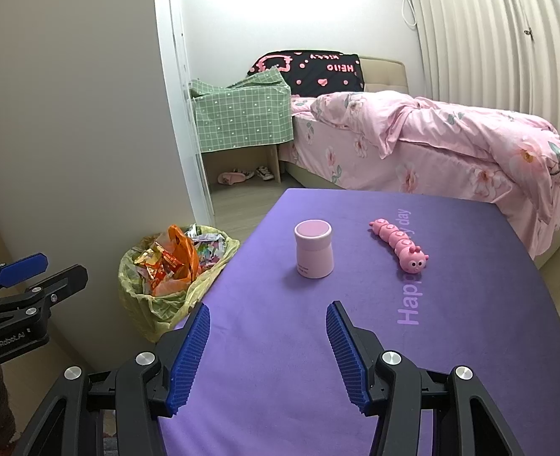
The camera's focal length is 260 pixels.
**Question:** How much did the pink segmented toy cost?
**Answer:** I can't tell its price from the photo.

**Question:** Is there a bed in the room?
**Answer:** Yes, there is.

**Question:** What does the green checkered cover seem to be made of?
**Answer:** It seems to be made of fabric.

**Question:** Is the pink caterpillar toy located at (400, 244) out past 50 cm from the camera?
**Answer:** no

